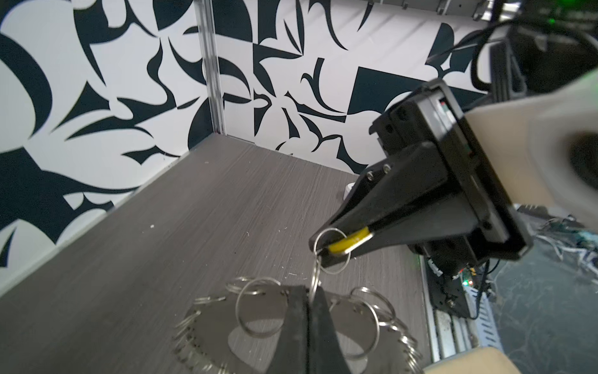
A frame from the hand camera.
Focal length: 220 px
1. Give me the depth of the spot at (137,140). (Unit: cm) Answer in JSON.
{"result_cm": 56}
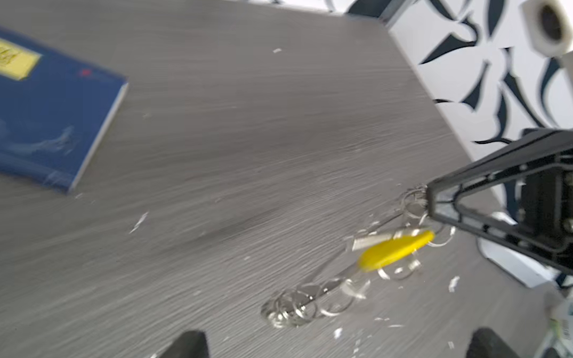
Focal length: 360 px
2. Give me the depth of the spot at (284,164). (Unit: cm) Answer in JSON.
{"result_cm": 50}
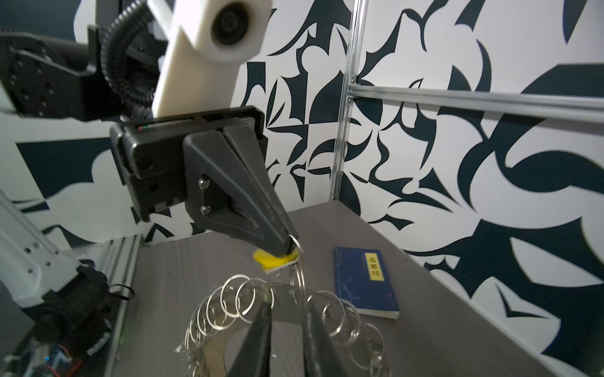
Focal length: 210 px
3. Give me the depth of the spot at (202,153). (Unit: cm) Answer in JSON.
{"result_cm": 12}
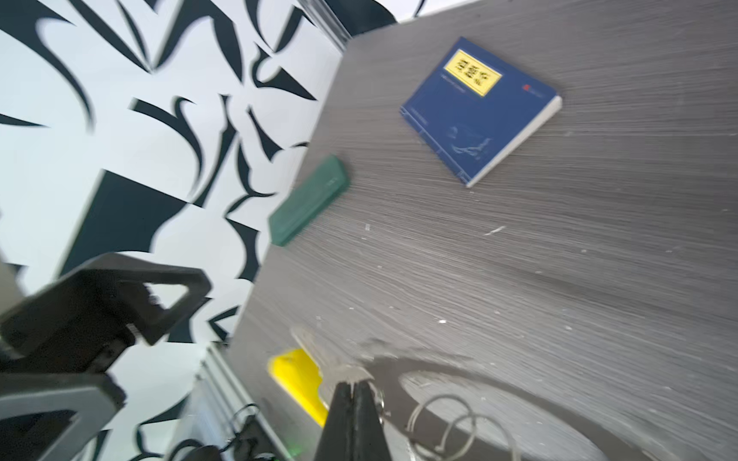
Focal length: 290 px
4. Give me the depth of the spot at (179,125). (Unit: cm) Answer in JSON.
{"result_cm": 50}
